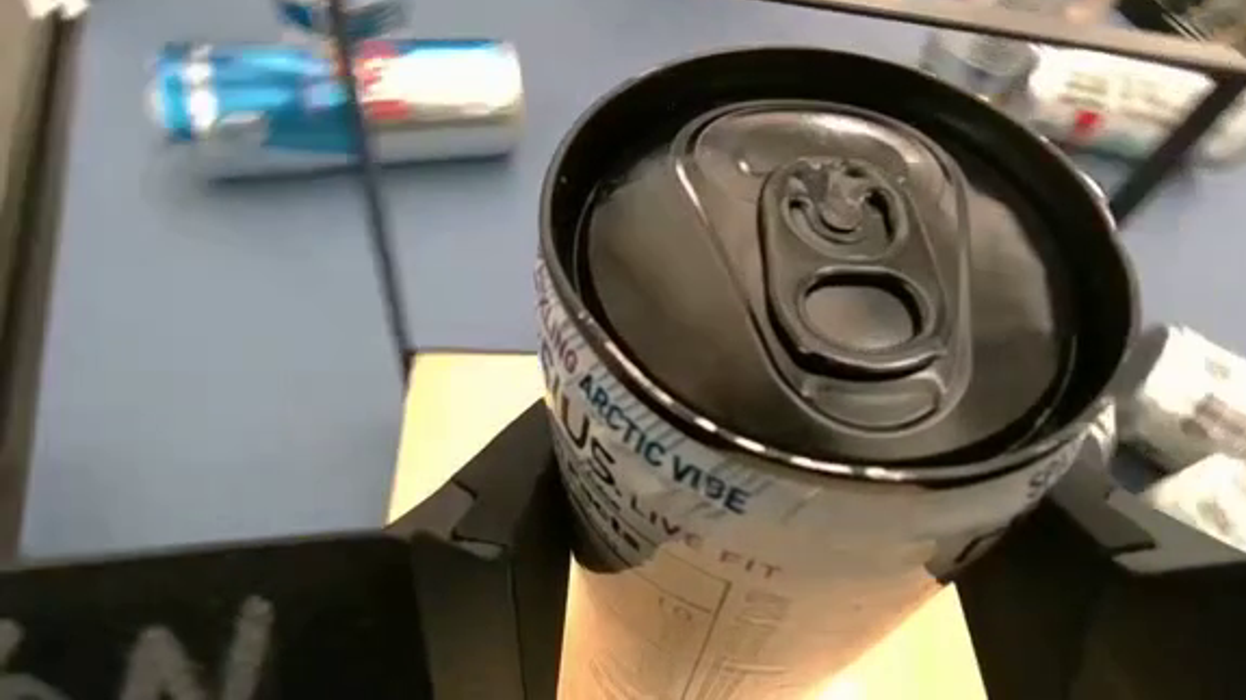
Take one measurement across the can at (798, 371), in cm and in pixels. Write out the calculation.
True size ≈ 5.7 cm
Endpoints: (546, 386), (1123, 352)
Apparent size = √((1123 - 546)² + (386 - 352)²) = 578 px
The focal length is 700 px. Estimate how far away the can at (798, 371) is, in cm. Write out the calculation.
Distance = focal length × true size / apparent size = 700 × 5.7 / 578 = 6.9 cm
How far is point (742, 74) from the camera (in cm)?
8.7
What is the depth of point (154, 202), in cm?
27.9
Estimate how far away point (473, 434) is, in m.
0.21
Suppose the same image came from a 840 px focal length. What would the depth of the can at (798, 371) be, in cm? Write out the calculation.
Distance = focal length × true size / apparent size = 840 × 5.7 / 578 = 8.3 cm
